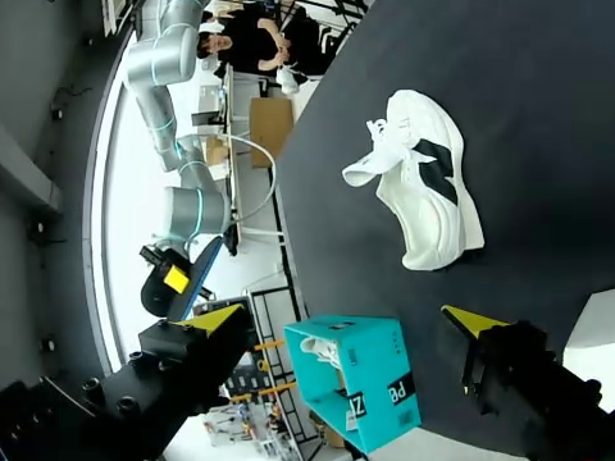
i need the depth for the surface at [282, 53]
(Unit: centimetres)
It's about 141.8cm away.
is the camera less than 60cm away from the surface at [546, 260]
Yes
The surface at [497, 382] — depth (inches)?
Roughly 1.8in.
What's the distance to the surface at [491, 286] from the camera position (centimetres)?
That's 32.1cm.
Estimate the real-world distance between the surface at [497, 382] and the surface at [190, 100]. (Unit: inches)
About 178.9in apart.
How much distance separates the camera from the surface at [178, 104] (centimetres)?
Roughly 353.9cm from the viewpoint.
